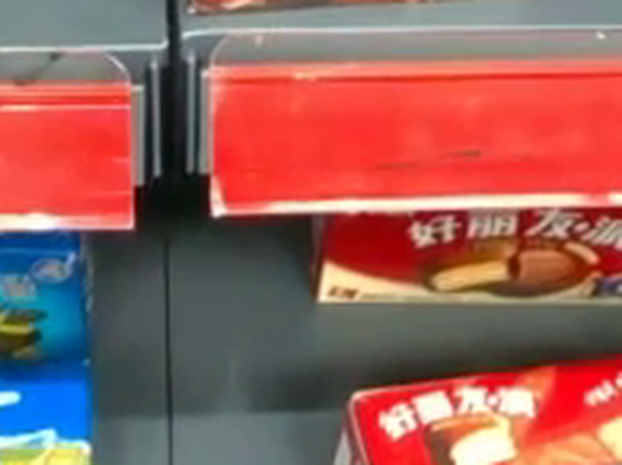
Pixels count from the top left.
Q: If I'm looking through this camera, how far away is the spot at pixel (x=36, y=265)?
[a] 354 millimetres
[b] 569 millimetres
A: b
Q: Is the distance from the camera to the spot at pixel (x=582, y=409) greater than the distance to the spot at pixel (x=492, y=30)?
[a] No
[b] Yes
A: b
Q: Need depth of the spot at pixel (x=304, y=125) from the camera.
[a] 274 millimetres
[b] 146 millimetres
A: a
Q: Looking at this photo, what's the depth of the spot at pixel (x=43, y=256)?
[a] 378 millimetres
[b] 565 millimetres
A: b
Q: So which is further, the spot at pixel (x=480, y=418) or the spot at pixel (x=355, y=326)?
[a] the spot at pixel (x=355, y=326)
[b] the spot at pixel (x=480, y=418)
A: a
